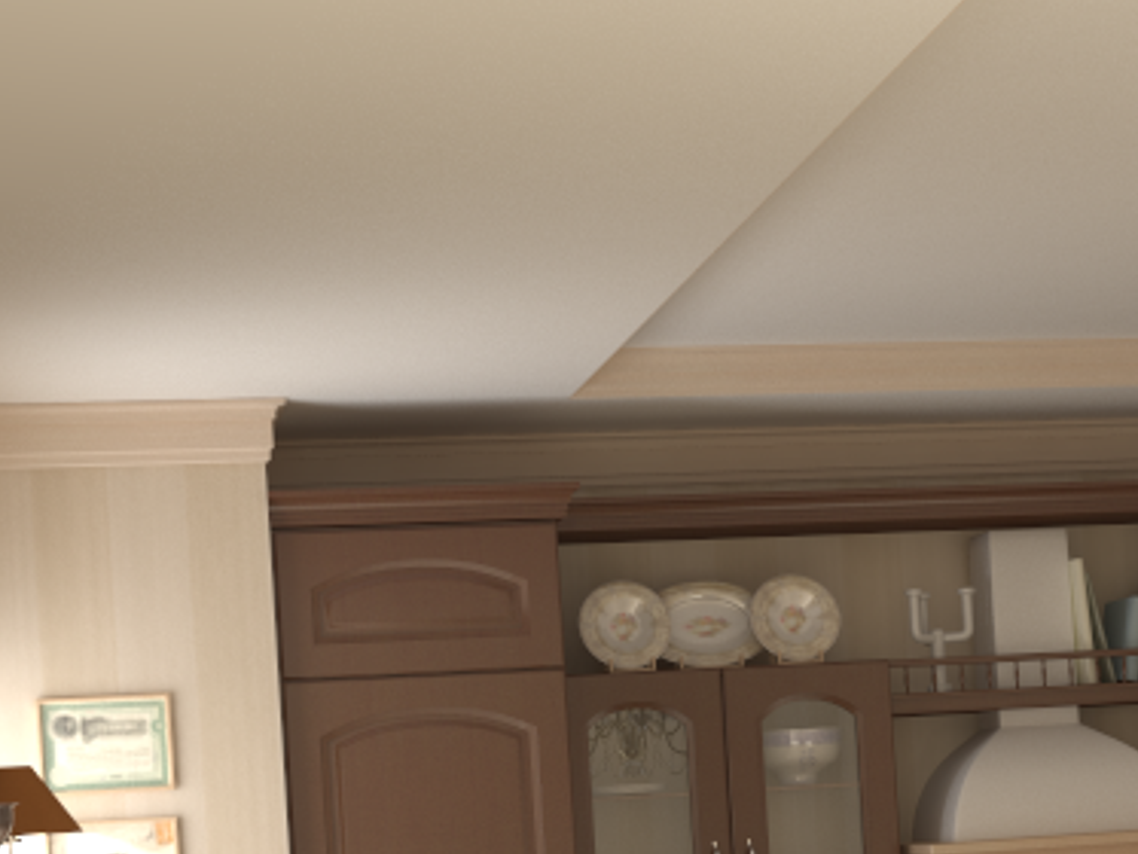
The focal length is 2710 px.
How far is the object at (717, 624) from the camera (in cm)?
638.0
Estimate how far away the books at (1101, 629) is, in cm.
663.8
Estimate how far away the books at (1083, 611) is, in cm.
662.2
